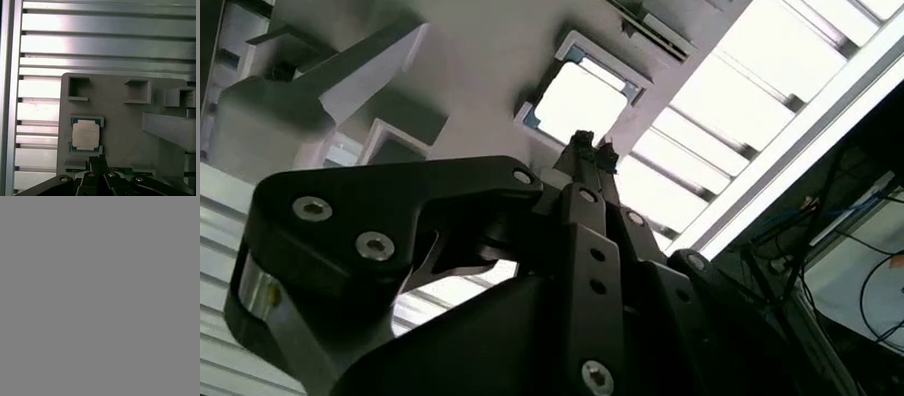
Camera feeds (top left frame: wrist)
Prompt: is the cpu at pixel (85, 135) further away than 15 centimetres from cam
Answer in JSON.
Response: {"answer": true}

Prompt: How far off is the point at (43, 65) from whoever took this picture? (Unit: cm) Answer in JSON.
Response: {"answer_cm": 28.2}

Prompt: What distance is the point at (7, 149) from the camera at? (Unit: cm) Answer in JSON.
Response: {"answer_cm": 27.1}

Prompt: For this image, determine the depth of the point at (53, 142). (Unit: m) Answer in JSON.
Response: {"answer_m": 0.277}

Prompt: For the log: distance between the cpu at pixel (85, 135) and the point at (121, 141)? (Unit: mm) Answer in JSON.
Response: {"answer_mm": 63}

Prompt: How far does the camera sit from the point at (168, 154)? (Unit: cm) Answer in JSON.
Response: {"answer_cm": 28.2}

